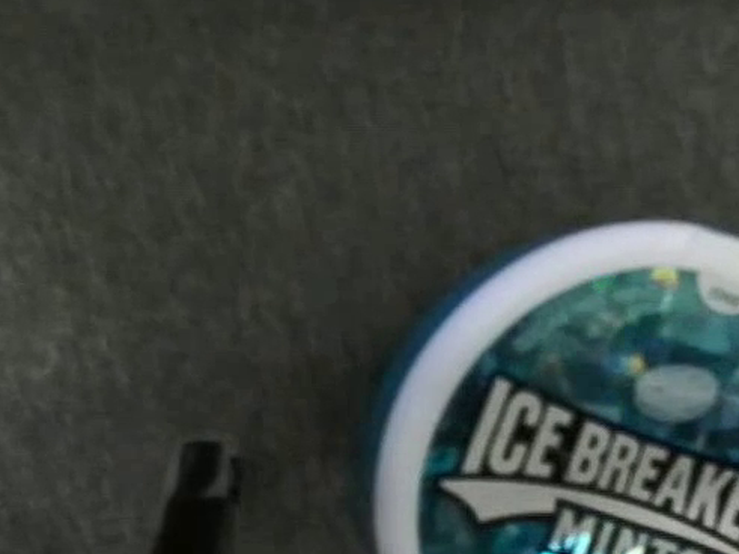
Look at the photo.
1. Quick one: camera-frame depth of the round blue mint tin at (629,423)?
16.3 centimetres
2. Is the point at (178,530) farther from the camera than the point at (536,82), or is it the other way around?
the point at (536,82)
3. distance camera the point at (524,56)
17.8 centimetres
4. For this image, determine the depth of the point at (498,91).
17.8 centimetres
